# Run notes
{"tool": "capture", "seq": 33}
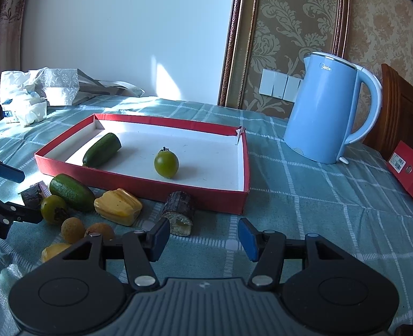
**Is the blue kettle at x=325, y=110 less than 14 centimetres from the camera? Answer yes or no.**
no

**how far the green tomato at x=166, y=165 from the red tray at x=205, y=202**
approx 7.6 centimetres

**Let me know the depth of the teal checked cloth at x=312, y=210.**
About 25.4 centimetres from the camera.

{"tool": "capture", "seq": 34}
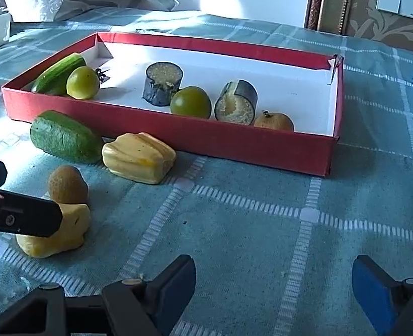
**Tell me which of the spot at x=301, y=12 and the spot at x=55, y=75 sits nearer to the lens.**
The spot at x=55, y=75 is closest.

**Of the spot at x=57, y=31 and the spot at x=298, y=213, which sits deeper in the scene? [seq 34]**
The spot at x=57, y=31 is further.

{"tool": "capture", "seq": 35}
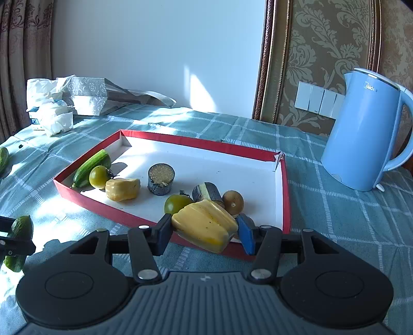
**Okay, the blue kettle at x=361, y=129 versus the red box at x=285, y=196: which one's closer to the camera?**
The red box is in front.

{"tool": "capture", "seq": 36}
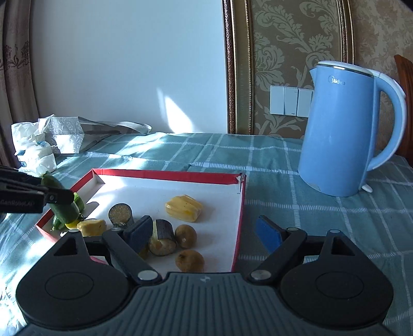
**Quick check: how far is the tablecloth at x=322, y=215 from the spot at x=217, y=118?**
~51.3 centimetres

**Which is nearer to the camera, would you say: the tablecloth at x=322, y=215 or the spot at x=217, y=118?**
Looks like the tablecloth at x=322, y=215.

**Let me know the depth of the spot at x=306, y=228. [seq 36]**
Its depth is about 24.5 centimetres.

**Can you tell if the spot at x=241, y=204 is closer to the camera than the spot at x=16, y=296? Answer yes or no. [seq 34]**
no

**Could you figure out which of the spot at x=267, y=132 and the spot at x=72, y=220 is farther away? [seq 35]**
The spot at x=267, y=132 is more distant.

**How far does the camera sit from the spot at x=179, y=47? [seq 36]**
The depth is 57.6 centimetres.

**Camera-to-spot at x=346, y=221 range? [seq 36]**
The camera is 24.2 centimetres from the spot at x=346, y=221.

